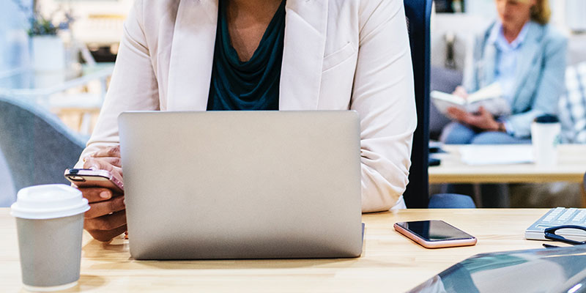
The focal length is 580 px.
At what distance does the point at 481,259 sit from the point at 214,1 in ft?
2.81

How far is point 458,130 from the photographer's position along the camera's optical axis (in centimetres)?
358

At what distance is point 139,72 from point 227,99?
206 mm

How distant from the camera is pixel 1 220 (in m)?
1.05

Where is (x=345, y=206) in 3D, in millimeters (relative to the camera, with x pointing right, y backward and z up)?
(66, -729, -76)

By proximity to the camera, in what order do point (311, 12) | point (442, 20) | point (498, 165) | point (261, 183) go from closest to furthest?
point (261, 183) < point (311, 12) < point (498, 165) < point (442, 20)

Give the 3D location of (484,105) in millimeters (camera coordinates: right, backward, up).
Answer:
(1177, -3562, 254)

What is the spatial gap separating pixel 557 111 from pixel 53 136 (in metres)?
2.96

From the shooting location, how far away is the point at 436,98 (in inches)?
112

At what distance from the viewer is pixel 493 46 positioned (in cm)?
381

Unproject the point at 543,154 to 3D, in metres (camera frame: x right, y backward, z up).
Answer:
(0.88, -2.03, -0.03)

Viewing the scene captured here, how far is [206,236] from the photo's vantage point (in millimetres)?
746

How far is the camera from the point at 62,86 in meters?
3.53

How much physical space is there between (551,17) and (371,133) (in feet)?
9.83

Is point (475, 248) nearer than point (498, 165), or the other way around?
point (475, 248)

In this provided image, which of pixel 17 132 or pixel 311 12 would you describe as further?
pixel 17 132

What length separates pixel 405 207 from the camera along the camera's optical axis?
1.37 metres

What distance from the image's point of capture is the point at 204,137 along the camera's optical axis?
71 cm

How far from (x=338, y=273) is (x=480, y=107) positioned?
2.97 m

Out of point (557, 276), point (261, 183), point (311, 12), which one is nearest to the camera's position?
point (557, 276)

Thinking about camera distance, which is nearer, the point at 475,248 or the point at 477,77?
the point at 475,248

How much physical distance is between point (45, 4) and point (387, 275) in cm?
397

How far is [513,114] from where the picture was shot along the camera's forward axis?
3.59 m
